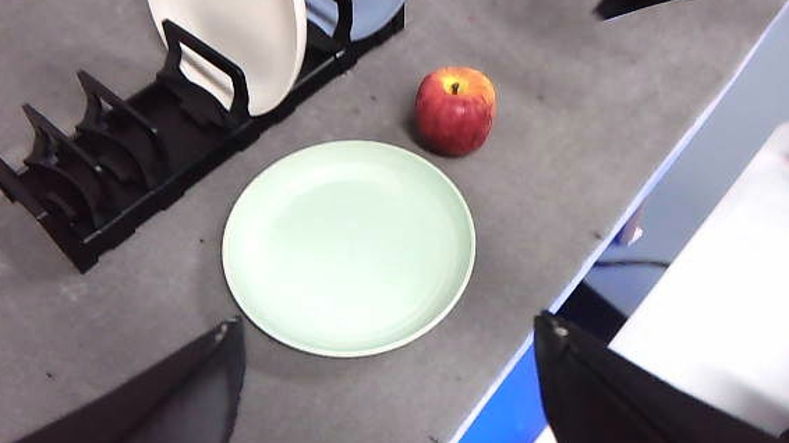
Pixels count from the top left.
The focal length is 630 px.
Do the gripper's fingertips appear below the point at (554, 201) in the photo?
yep
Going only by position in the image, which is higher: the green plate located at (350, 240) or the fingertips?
the green plate located at (350, 240)
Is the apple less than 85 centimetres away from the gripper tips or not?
yep
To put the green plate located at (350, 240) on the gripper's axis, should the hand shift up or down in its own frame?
down
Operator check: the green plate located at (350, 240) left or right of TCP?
left
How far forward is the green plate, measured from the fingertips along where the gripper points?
36.4 centimetres
